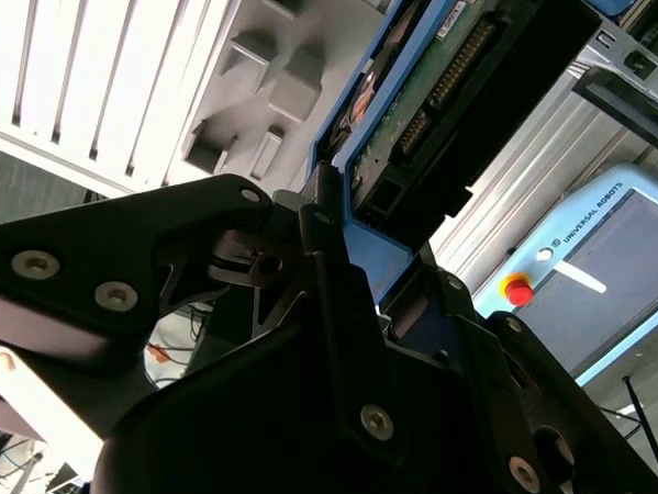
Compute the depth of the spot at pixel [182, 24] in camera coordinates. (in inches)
~15.6 in
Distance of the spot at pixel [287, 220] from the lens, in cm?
~11.9 cm
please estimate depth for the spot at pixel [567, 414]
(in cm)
~10.1 cm
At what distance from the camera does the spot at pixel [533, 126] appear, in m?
~0.435 m
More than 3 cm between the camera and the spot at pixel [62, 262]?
yes
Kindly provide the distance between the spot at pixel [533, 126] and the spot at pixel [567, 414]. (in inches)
~15.8 in
